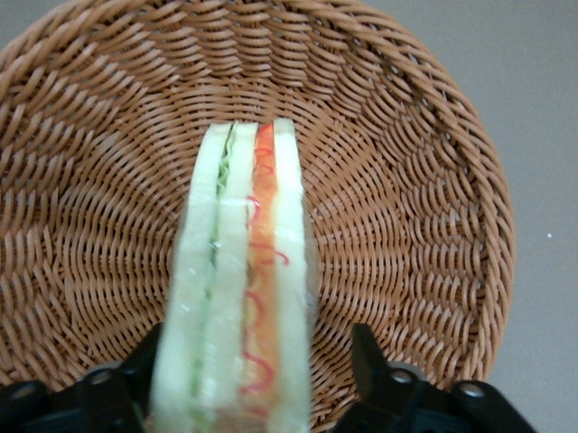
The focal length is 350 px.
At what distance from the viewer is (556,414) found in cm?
25.5

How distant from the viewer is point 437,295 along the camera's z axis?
0.678 feet

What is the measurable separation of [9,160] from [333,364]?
0.216 meters

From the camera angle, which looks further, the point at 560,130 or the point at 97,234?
the point at 560,130

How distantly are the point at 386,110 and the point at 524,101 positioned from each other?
0.111 metres

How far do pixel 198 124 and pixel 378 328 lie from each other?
16.8 centimetres

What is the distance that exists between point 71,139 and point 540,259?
12.14 inches

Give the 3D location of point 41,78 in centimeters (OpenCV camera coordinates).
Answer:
(-11.9, -6.8, 16.6)

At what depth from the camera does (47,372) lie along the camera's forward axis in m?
0.200

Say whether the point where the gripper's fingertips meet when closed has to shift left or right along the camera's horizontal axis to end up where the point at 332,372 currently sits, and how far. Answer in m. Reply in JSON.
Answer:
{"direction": "right", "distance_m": 0.039}

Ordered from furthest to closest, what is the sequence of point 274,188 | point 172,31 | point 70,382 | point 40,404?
point 70,382 > point 172,31 > point 274,188 > point 40,404

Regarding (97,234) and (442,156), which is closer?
(442,156)

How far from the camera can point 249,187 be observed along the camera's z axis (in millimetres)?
154

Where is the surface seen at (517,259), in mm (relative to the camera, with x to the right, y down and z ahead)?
(156, 26, 241)

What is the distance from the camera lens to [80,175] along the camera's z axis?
205 mm

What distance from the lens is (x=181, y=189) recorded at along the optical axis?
0.207m

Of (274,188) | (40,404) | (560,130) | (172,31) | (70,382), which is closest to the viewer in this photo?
(40,404)

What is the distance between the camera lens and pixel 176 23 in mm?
170

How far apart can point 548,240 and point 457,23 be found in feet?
0.521

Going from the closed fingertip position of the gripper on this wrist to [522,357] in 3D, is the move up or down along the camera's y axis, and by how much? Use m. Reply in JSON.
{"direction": "down", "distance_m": 0.045}

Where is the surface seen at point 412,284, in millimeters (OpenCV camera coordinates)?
(76, 40, 220)

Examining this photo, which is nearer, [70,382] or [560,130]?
[70,382]

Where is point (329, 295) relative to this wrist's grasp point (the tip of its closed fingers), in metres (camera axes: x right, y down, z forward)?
(0.036, -0.006, 0.054)

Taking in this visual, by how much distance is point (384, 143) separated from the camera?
0.208 meters

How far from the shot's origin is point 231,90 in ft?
0.669

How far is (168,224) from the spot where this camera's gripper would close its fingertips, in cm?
9.2

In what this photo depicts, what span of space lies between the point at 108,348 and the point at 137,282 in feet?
0.151
